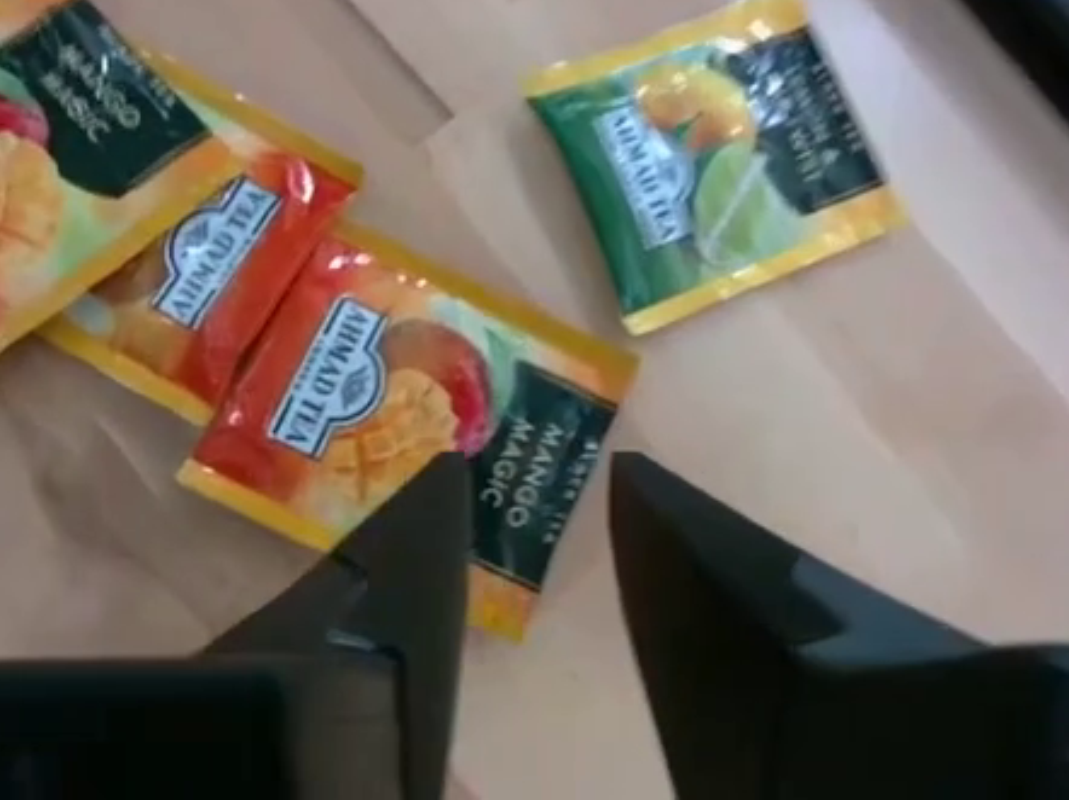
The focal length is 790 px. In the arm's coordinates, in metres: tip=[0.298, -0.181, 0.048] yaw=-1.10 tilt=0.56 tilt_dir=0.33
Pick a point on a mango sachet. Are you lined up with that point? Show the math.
Mango sachet: at (405, 368)
Going straight down, the gripper lands at: (508, 504)
Gap right in the image ~ -0.022 m
Gap up in the image ~ 0.028 m
Image right, in the arm's axes = (cos(yaw), sin(yaw)) = (cos(-1.10), sin(-1.10)) = (0.454, -0.891)
Image up, in the arm's axes = (-sin(yaw), cos(yaw)) = (0.891, 0.454)
Move = gap right * image right + gap up * image up = -0.022 * (0.454, -0.891) + 0.028 * (0.891, 0.454) = (0.015, 0.032) m
Goal = tip + move = (0.298, -0.181) + (0.015, 0.032) = (0.313, -0.149) m
Distance to move = sqrt(0.015**2 + 0.032**2) = 0.035 m
Lined up (within 0.02 m)? 0.035 >= 0.02, so no
